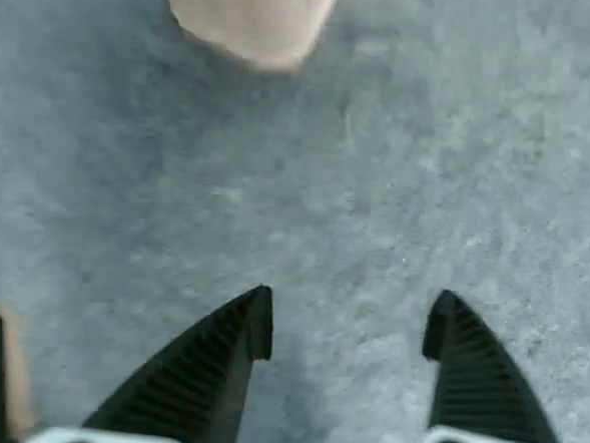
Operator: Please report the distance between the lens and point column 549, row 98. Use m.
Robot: 0.210 metres
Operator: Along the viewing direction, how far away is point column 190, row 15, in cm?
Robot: 19.4 centimetres
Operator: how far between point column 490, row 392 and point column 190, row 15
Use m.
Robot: 0.181 metres
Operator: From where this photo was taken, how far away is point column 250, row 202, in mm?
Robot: 214 millimetres
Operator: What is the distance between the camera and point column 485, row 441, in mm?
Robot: 74 millimetres
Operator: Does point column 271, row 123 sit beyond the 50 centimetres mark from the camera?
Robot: Nope
